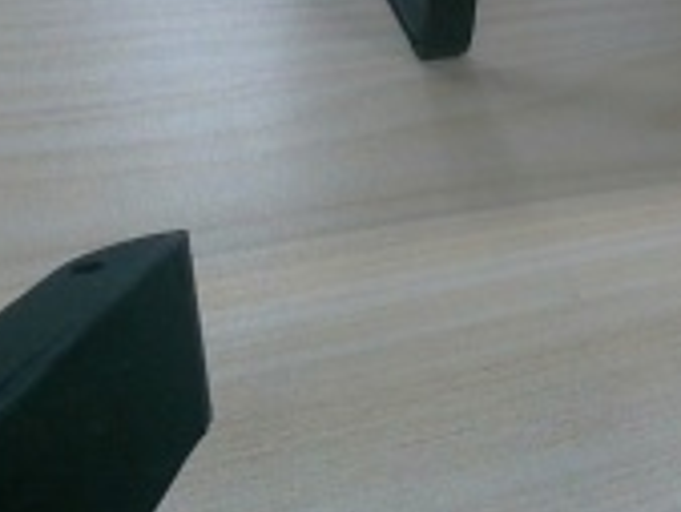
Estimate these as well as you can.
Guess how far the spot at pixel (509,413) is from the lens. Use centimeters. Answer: Estimated at 17.9 cm.
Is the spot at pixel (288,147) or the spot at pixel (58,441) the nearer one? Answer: That's the spot at pixel (58,441).
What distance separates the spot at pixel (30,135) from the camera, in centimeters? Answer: Close to 24.1 cm.
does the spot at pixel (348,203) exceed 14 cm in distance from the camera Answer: Yes
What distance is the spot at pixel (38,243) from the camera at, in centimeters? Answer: Roughly 21.4 cm from the viewpoint.
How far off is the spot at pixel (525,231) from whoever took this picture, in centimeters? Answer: It's about 21.5 cm away.
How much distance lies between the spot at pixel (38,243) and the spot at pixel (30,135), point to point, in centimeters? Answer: ~4.0 cm
